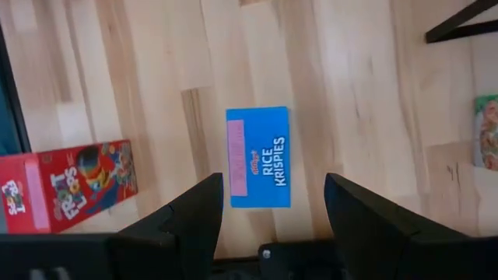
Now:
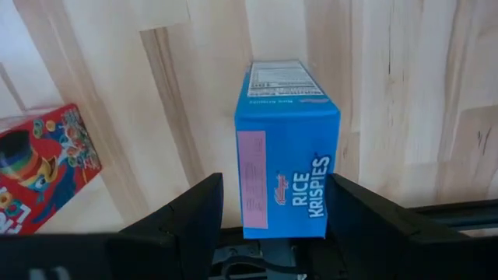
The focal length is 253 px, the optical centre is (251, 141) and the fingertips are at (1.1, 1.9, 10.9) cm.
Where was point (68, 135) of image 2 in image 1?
[121, 160]
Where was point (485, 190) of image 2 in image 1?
[475, 227]
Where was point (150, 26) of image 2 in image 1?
[188, 88]
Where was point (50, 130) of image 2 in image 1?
[111, 152]
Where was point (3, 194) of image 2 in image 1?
[75, 183]
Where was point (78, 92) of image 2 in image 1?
[134, 132]
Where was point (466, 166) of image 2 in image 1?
[447, 199]
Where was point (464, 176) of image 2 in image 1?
[449, 208]
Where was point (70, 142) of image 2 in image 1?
[121, 165]
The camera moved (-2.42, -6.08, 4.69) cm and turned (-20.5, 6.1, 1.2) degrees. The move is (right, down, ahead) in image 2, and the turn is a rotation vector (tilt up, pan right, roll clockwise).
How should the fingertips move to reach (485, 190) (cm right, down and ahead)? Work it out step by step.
Same point in image 1: (475, 227)
Lens distortion: small
Without the rotation = (475, 227) rotated by (20.5, -6.1, -1.2) degrees = (423, 127)
Parallax in y = 127 - 190 = -63 px
Pixels from centre = 127 - 141 = -14 px
Depth = (focal length * move down - pixels from centre * move ahead) / parallax = (253 * (-6.08) - (-14) * 4.69) / (-63) = (-1538.24 - (-65.66)) / (-63) = -1472.58 / (-63) = 23.4 cm
Right of the camera ≈ 21.9 cm
Down from the camera ≈ 4.6 cm
Offset = (right, down, depth) - fingertips = (21.9, 4.6, 23.4) - (1.1, 1.9, 10.9) = (20.8, 2.7, 12.5) cm
If I closed now, would that point be between the fingertips? no
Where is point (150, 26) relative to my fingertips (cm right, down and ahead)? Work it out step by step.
Same point in image 1: (188, 88)
Lens distortion: small
Without the rotation = (188, 88) rotated by (20.5, -6.1, -1.2) degrees = (143, -21)
Parallax in y = -21 - 26 = -47 px
Pixels from centre = -21 - 141 = -162 px
Depth = (focal length * move down - pixels from centre * move ahead) / parallax = (253 * (-6.08) - (-162) * 4.69) / (-47) = (-1538.24 - (-759.78)) / (-47) = -778.46 / (-47) = 16.6 cm
Right of the camera = (x - centre x) * depth / focal length = (150 - 251) * 16.6 / 253 = -6.6 cm
Down from the camera = (y - centre y) * depth / focal length = (26 - 141) * 16.6 / 253 = -7.5 cm
Offset = (right, down, depth) - fingertips = (-6.6, -7.5, 16.6) - (1.1, 1.9, 10.9) = (-7.7, -9.4, 5.7) cm
If I closed now, would that point be between the fingertips? no
